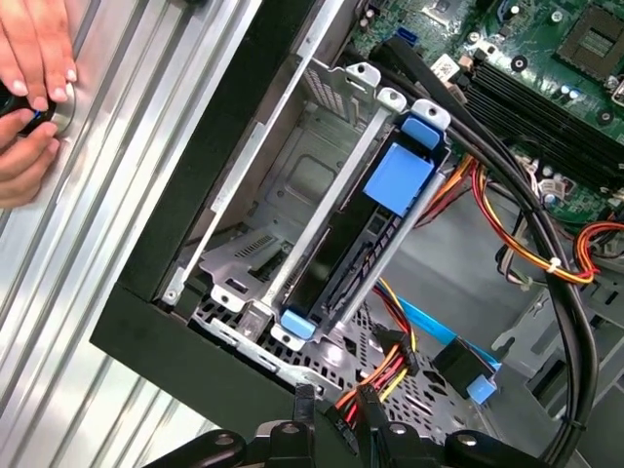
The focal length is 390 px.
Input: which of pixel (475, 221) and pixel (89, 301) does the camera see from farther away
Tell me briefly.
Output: Farther: pixel (89, 301)
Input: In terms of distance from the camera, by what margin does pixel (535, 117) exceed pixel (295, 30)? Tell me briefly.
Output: About 131 millimeters further away.
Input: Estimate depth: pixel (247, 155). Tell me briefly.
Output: The camera is 168 millimeters from pixel (247, 155).
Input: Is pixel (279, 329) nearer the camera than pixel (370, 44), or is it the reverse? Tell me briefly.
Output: Pixel (279, 329) is closer.
